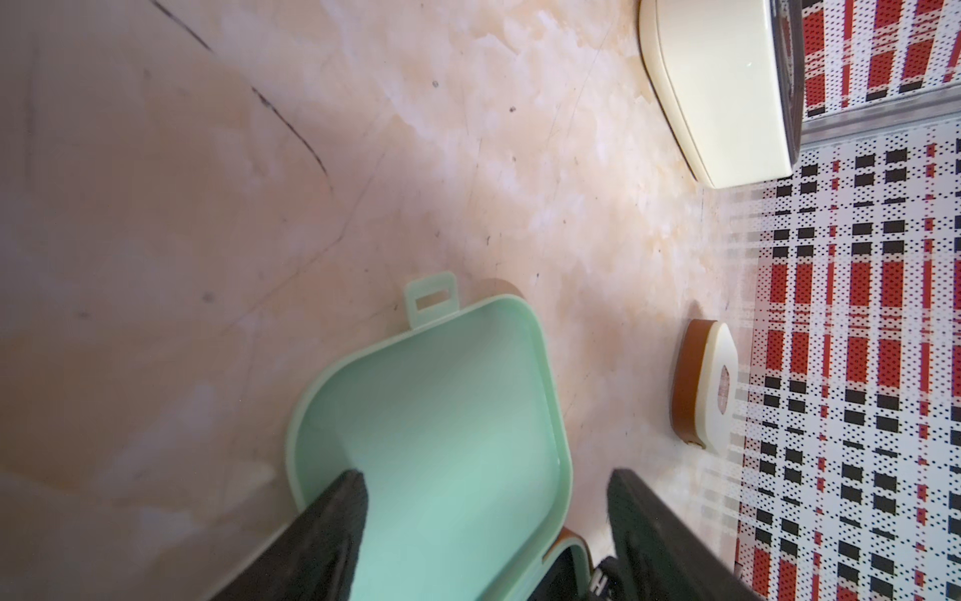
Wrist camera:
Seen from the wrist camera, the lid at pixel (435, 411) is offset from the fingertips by 0.017 meters to the left.
